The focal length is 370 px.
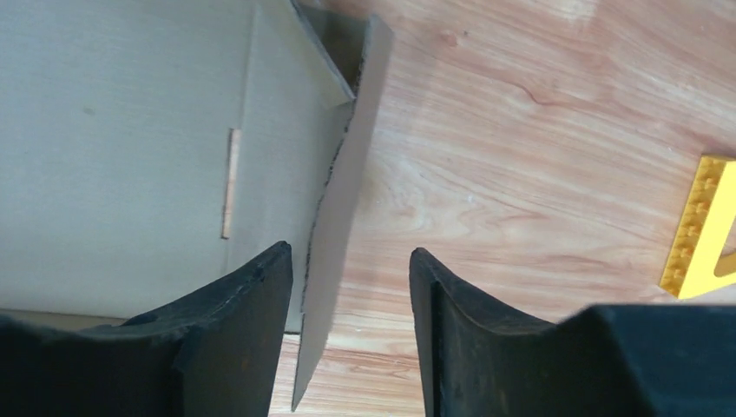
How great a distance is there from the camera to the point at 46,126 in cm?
16.6

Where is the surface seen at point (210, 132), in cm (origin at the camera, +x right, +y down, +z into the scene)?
(-7.4, -3.5, 17.8)

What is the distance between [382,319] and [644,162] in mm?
184

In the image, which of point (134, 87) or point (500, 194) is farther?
point (500, 194)

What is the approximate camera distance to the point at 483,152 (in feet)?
0.664

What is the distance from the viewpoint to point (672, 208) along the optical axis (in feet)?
0.775

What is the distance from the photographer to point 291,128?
183mm

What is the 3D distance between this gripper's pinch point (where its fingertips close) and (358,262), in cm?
7.0

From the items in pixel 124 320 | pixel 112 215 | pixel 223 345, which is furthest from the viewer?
pixel 124 320

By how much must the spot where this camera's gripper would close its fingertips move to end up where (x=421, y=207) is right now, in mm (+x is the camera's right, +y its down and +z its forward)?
(38, -17, 60)

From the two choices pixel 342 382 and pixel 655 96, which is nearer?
pixel 655 96

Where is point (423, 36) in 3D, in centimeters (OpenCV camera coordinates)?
(2.8, -8.0, 17.6)

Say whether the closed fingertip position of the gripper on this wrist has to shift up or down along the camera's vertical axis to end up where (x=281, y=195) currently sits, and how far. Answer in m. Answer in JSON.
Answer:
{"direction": "up", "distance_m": 0.024}

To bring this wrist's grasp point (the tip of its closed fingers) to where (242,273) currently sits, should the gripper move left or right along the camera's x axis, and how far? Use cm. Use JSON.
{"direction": "left", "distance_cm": 3.0}

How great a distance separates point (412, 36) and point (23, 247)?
21.9 cm

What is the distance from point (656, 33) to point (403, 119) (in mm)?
139

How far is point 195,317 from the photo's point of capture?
7.7 cm

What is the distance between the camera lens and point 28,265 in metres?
0.190

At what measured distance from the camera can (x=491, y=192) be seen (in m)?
0.213

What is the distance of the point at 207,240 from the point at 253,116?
7.1 centimetres

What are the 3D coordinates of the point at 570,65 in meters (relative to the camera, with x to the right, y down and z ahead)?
(0.107, -0.073, 0.191)

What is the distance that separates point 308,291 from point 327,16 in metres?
0.147

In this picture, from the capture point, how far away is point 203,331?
7.3 cm

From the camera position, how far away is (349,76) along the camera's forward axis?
0.585ft

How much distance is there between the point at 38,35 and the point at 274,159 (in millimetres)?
108

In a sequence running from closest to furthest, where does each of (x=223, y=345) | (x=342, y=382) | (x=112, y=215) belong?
(x=223, y=345) < (x=112, y=215) < (x=342, y=382)

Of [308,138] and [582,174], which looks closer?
[308,138]
